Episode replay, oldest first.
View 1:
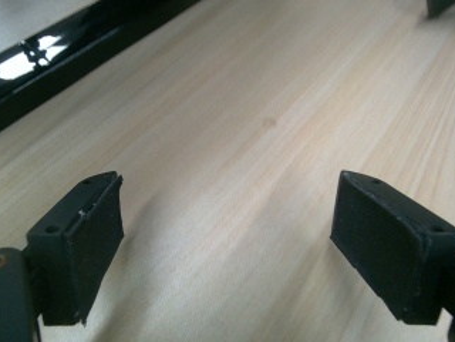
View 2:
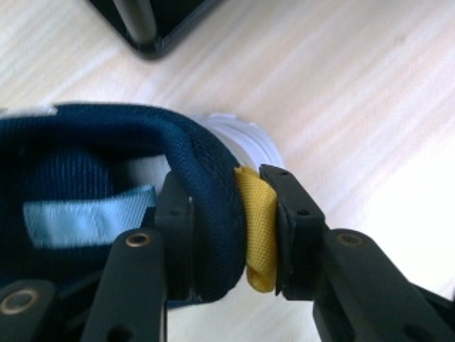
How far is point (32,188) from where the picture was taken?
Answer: 11.8 cm
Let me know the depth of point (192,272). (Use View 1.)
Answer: 10.6 cm
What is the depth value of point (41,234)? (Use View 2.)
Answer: 10.3 cm
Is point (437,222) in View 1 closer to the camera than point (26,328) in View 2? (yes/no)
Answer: No
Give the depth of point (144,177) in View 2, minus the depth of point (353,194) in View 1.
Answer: 3.1 cm
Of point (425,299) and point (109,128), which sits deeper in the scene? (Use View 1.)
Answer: Point (109,128)
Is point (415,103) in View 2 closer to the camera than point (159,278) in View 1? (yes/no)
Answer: No
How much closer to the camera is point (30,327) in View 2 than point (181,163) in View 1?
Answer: 8.1 cm
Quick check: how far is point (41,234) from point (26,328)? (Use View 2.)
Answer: 6.6 cm
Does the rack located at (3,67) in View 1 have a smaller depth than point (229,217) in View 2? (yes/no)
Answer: No
